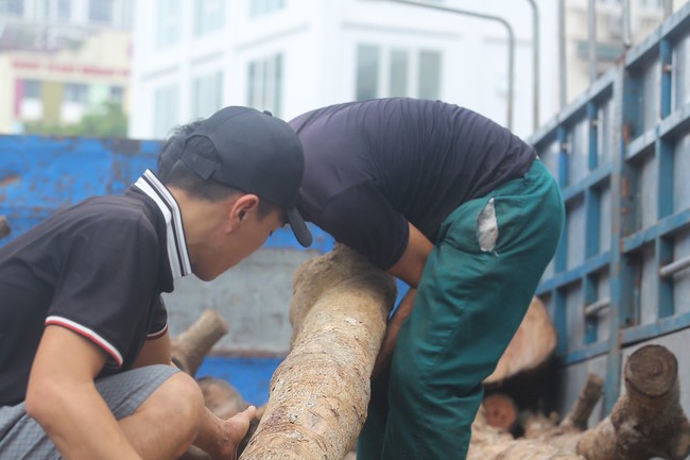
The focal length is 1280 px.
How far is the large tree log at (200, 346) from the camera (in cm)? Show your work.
Opposite edges: (217, 312), (177, 366)
True size ~ 32.8 cm
Size in pixels = sqrt((217 - 177)**2 + (366 - 312)**2) = 67 px
Distance from the camera = focal length * true size / size in pixels = 1280 * 32.8 / 67 = 626.6 cm
